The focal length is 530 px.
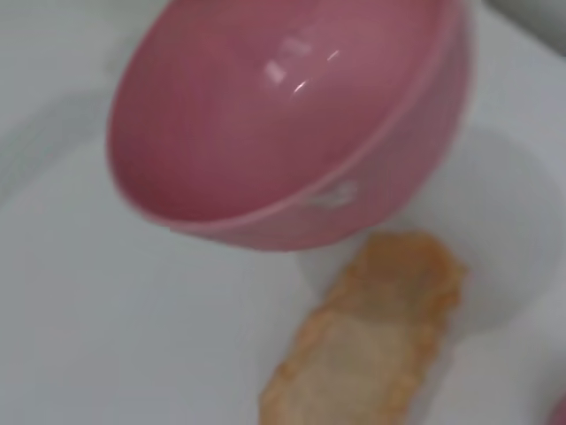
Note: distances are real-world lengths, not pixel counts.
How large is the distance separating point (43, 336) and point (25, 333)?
12 millimetres

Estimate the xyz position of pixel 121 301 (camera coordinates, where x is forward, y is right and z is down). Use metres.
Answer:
(0.320, -0.100, 0.052)

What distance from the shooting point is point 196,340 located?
0.989ft

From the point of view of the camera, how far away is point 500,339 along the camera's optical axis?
27.9 cm

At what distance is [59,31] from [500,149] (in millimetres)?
367

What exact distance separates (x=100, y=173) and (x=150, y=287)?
0.329 ft

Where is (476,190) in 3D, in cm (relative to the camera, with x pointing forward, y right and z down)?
(32.3, 11.2, -1.4)

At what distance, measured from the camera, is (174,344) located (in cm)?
30.2

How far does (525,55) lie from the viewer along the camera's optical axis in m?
0.370

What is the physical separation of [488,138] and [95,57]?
1.010 ft

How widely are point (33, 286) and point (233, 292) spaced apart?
12.7 cm

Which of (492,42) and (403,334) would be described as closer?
(403,334)

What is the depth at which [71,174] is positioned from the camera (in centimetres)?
37.6

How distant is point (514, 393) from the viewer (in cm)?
26.6

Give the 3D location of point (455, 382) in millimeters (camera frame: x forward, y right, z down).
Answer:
(271, 84, 85)

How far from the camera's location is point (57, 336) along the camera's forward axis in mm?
314

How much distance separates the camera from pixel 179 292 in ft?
1.043

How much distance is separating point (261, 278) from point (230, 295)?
2.0cm

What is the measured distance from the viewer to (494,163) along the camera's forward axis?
0.331 m
